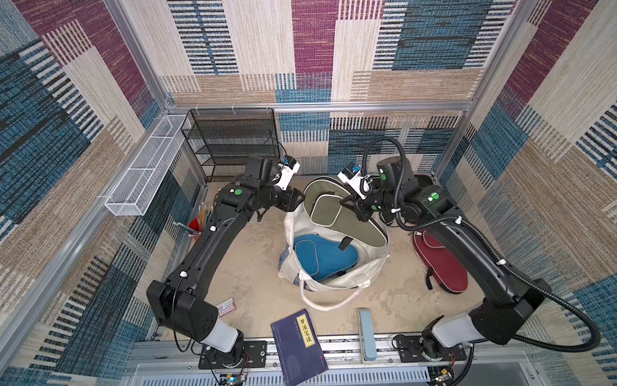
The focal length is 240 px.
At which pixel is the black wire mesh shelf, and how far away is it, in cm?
(217, 133), 107.5 cm
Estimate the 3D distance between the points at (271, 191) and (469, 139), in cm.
88.5
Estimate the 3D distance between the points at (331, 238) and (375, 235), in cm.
30.6
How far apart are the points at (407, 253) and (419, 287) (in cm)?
13.5
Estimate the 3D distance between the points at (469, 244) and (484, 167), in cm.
64.8
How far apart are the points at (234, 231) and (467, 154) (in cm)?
100.8
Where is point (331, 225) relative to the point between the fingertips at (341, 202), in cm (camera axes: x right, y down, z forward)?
-2.2, 7.6, 6.7
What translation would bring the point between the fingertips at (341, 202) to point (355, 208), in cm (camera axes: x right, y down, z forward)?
2.2, 1.4, -10.3
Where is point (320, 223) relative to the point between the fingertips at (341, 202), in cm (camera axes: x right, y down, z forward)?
-5.9, 6.8, 6.4
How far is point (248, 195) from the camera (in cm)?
52.1
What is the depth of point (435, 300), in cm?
85.1
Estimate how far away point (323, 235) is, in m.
0.971
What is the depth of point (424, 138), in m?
1.114
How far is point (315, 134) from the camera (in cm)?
109.2
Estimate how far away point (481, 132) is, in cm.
93.8
